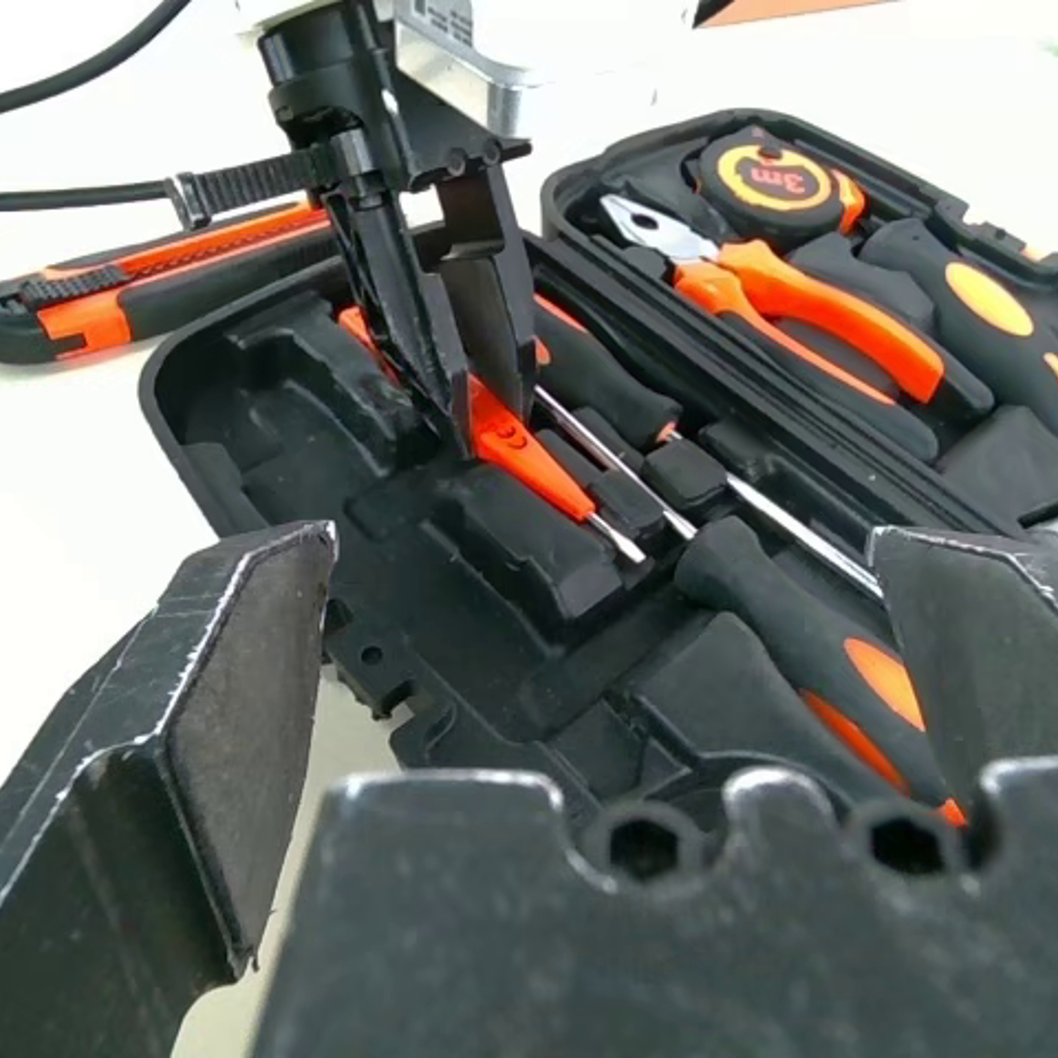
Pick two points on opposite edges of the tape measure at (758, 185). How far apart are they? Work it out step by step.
Actual span ≈ 6.0 cm
Opposite edges: (701, 153), (834, 228)
Span in the image = √((834 - 701)² + (228 - 153)²) = 153 px
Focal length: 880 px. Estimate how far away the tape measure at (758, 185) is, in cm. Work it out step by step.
Depth = focal length · actual span / span in the image = 880 · 6.0 / 153 = 34.5 cm
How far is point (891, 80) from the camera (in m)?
0.41
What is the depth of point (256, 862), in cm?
7.2
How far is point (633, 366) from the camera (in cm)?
26.7
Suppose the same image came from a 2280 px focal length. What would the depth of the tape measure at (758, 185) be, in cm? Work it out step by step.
Depth = focal length · actual span / span in the image = 2280 · 6.0 / 153 = 89.4 cm
